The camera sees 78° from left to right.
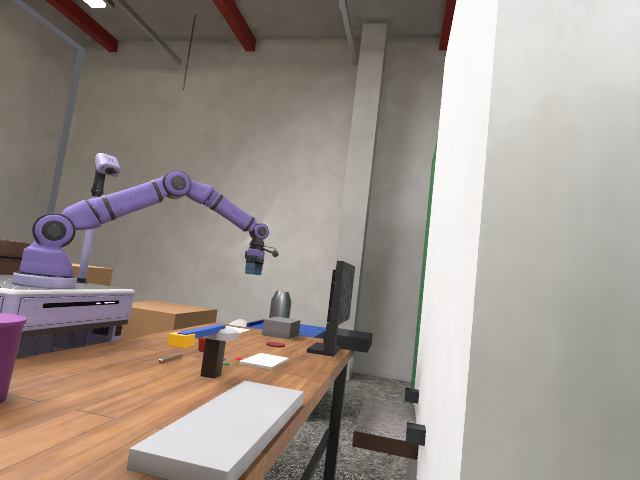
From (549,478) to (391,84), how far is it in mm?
5237

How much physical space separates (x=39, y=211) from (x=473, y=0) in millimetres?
7001

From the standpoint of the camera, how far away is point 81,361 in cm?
126.6

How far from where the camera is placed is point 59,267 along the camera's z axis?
4.536 feet

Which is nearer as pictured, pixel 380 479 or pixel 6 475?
pixel 6 475

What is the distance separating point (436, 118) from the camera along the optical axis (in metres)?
5.048

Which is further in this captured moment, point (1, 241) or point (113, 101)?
point (113, 101)

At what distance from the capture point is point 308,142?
17.576 ft

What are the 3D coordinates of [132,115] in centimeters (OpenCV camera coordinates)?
(-283.8, -188.5, 597.6)

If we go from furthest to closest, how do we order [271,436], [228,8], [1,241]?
[228,8]
[1,241]
[271,436]

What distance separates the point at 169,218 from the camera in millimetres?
5641

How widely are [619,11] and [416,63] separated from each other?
4.955 metres

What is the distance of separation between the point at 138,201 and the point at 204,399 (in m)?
0.866

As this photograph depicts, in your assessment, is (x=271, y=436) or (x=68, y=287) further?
(x=68, y=287)

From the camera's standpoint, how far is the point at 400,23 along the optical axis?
4986 millimetres

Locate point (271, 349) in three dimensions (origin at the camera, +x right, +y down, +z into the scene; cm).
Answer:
(-22.6, 51.1, 184.3)

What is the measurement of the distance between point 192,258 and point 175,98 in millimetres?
2415

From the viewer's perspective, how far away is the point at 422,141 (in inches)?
198.77

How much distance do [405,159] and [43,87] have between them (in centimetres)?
558.2

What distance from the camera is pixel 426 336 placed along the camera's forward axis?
1649 millimetres

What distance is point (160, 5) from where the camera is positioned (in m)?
5.198

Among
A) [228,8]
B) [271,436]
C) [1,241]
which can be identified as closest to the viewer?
[271,436]

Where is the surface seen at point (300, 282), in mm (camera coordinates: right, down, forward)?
(-254, 554, 5146)
